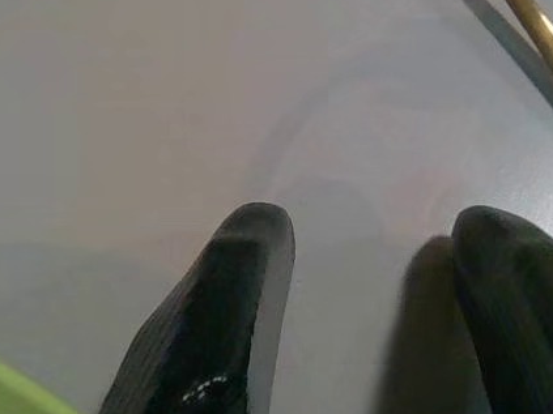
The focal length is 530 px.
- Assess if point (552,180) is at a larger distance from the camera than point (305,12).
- no
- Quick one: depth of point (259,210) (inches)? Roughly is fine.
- approx. 4 inches
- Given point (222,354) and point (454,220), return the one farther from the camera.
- point (454,220)
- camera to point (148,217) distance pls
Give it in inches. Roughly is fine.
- approx. 5 inches
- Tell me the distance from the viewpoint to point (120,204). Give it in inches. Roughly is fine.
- approx. 5 inches
